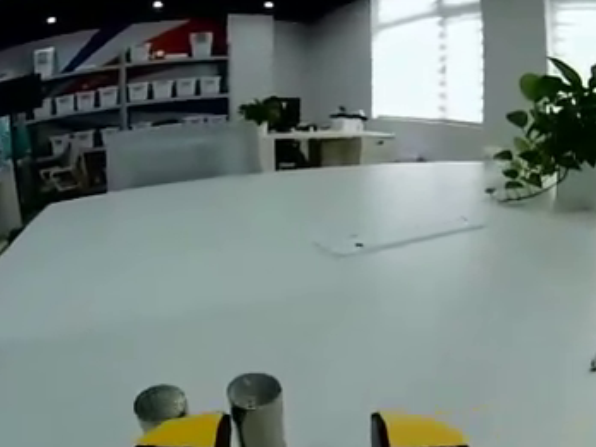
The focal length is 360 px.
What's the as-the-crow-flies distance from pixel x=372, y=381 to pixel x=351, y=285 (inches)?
about 5.3 inches

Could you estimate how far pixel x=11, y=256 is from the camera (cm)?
about 41.6 centimeters

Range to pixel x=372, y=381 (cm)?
about 20.7 centimeters

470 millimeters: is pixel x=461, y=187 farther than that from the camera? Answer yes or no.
yes

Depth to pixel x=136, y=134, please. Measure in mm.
about 911 millimeters

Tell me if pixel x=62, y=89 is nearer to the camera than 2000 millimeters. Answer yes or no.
no

